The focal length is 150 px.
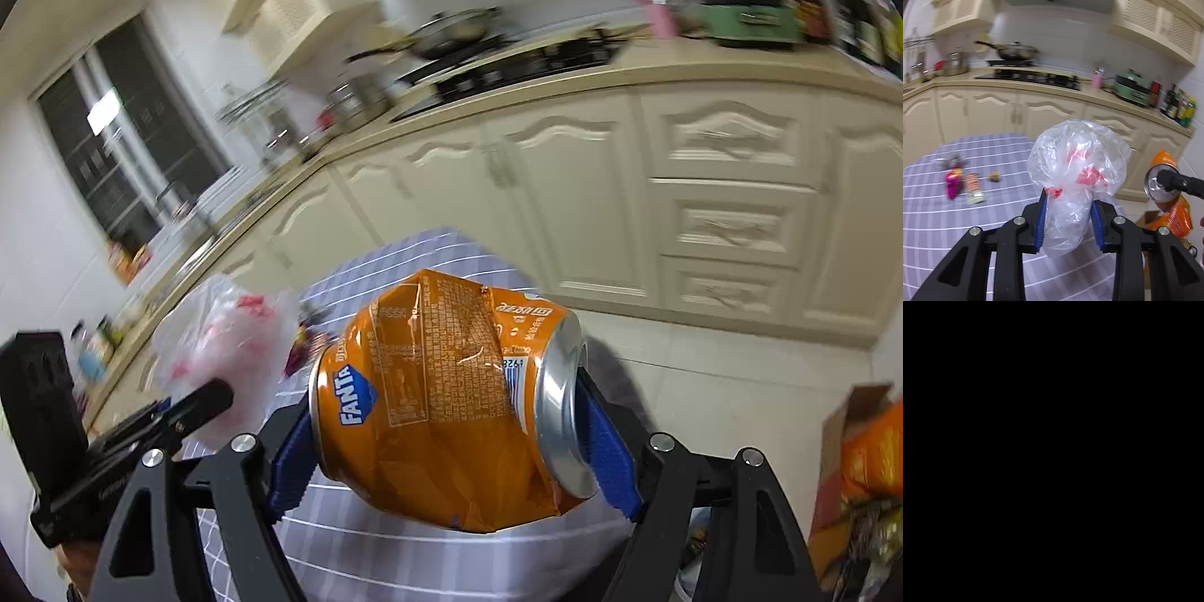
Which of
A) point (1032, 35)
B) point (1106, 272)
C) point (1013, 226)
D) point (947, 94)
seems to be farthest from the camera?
point (1032, 35)

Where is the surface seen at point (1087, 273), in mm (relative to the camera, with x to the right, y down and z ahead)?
(46, 184, 165)

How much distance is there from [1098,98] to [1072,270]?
2.596ft

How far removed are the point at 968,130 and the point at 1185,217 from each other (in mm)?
1671

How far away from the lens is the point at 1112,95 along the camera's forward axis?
969 mm

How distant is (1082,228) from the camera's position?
96 millimetres

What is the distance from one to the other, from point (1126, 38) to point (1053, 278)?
150.3 centimetres

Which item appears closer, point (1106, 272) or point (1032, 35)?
point (1106, 272)

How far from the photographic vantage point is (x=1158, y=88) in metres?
0.914

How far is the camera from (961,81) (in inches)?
32.82

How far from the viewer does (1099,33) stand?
962 millimetres

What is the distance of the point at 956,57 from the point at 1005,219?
5.115ft

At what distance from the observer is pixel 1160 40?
649mm

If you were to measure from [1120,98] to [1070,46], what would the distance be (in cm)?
67.1

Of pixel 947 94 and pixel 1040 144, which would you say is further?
pixel 947 94

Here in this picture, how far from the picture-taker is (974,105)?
0.918 meters

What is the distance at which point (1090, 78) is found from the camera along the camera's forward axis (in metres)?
1.204

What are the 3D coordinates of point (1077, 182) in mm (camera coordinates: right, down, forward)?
(16, 21, 97)

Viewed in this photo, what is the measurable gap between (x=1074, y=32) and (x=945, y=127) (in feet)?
4.536

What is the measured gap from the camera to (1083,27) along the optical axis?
37.58 inches

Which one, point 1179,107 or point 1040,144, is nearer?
point 1040,144

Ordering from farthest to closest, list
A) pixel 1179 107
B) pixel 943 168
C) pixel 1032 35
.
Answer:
pixel 1032 35 → pixel 1179 107 → pixel 943 168

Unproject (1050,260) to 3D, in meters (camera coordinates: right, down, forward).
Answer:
(-0.009, 0.165, 0.181)
